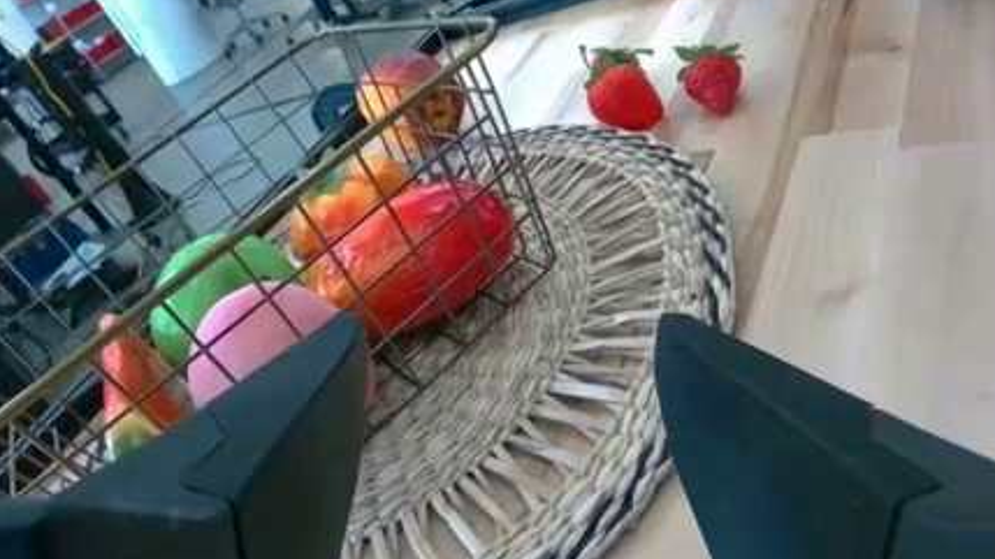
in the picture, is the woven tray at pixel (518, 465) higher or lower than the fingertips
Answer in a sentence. In the picture, the woven tray at pixel (518, 465) appears lower than the fingertips.
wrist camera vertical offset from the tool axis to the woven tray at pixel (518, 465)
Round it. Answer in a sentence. Measured in the wrist cam image, the woven tray at pixel (518, 465)'s vertical distance from the end effector's aim line is 0.13 m down.
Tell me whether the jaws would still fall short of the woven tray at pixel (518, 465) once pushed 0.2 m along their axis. no
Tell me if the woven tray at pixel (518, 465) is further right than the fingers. yes
